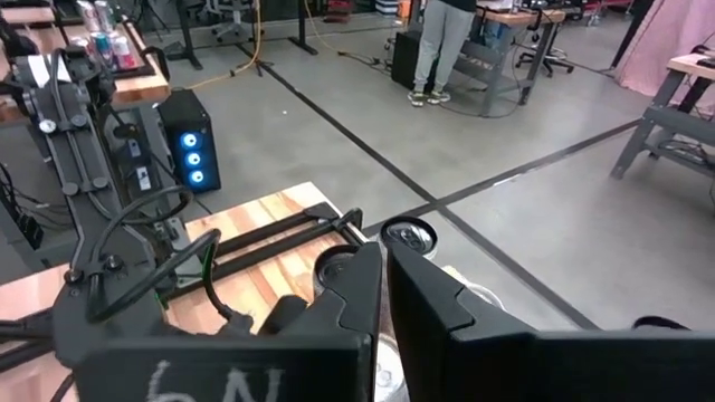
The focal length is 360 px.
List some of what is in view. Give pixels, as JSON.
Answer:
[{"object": "can tops", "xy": [408, 236]}]

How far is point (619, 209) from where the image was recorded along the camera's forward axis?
228.9 centimetres

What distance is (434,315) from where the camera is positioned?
0.212 feet

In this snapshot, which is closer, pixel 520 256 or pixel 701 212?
pixel 520 256

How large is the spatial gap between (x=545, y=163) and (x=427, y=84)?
132.3cm

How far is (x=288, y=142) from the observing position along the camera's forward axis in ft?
9.017

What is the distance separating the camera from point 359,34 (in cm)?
505.0

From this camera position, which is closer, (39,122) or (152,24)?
(39,122)

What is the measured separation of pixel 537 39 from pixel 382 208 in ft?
8.536

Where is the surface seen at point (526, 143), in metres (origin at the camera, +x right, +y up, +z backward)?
(1.378, 0.439, -2.918)

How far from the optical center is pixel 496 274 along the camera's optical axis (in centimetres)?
182.6

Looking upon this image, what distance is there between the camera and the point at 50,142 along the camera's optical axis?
32.1 centimetres

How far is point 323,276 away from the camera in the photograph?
0.980 ft

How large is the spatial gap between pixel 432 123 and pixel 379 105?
1.793 ft

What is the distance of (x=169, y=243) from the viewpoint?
598mm

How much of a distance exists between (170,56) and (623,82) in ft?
16.485

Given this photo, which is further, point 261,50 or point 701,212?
point 261,50

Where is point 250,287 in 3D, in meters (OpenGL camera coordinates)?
(-0.193, -0.165, -0.672)
